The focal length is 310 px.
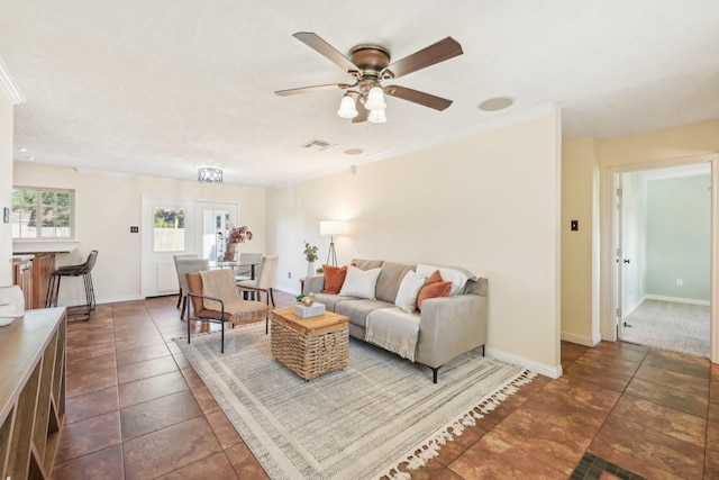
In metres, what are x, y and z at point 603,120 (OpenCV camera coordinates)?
(2.36, -1.15, 3.01)

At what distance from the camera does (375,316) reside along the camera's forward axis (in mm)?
2996

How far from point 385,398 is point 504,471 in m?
0.89

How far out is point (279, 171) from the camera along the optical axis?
5.37m

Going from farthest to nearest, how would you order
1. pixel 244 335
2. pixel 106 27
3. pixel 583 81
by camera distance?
pixel 244 335 > pixel 583 81 > pixel 106 27

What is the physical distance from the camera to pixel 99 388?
2426 mm

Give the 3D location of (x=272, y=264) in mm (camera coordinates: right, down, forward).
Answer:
(-1149, 326, 4113)

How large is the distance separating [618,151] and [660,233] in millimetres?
3469

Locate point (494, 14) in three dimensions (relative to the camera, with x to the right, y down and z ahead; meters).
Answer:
(0.69, -1.14, 1.58)

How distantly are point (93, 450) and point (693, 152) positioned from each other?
5.39 meters

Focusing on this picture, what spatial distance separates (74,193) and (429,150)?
18.8 ft

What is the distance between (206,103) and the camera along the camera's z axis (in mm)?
2664

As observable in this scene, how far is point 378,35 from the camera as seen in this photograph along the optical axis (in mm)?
1725

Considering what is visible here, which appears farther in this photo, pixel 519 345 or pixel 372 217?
pixel 372 217

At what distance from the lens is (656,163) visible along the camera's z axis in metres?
3.30

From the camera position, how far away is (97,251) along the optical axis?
4.87 metres

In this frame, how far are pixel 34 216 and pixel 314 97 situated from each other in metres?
5.35

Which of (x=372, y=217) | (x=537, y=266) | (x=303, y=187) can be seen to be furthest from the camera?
(x=303, y=187)

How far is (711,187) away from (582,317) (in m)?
1.73

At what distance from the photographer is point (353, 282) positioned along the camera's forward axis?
12.2 ft

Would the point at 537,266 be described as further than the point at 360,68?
Yes

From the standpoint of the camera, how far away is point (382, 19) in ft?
5.28
